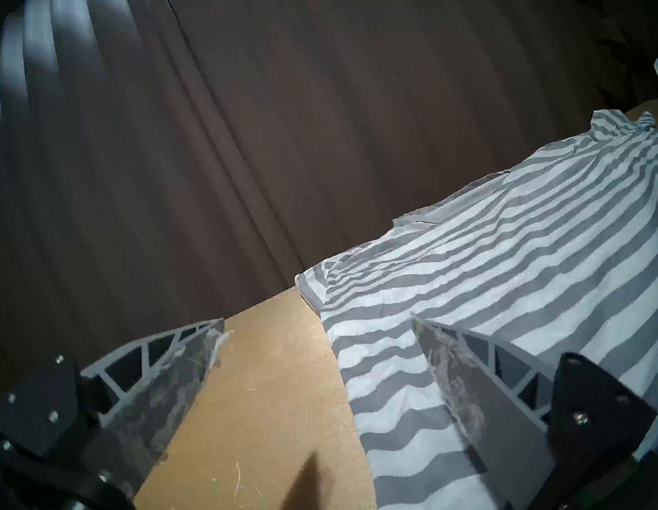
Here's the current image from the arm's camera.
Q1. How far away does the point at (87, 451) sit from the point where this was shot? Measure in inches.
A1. 1.6 in.

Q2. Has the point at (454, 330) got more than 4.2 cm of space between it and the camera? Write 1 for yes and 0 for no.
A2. 1

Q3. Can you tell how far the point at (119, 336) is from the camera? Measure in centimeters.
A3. 101.2 cm.

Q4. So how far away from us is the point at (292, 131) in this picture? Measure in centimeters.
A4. 95.5 cm.

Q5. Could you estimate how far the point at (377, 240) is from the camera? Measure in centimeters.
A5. 41.7 cm.

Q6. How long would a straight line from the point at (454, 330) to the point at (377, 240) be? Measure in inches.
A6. 13.1 in.

